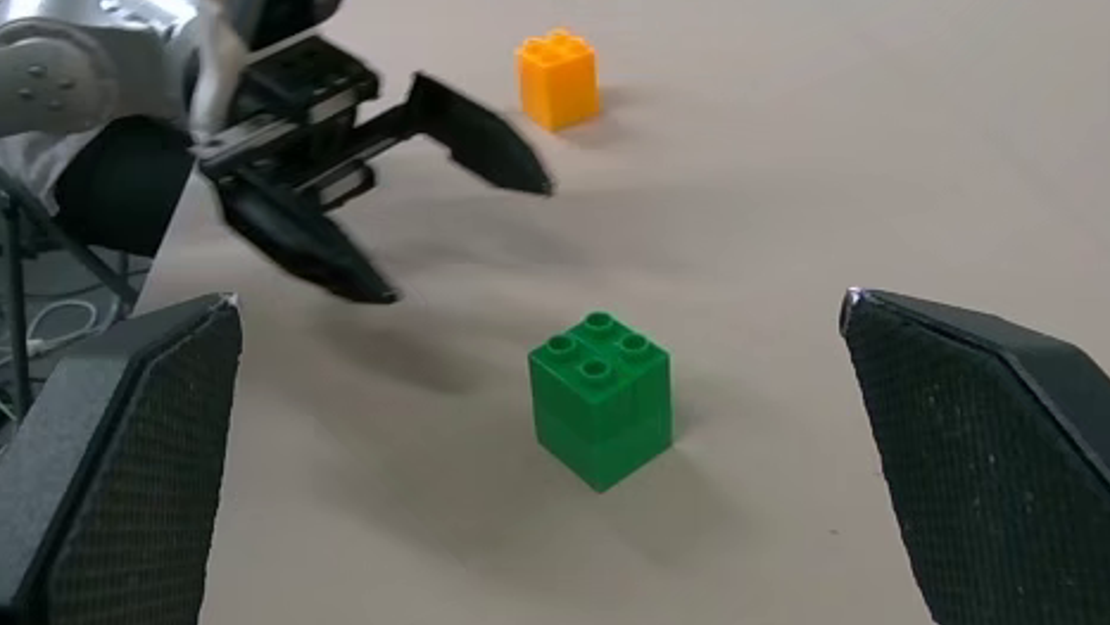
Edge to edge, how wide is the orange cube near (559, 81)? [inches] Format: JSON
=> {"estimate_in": 1.6}
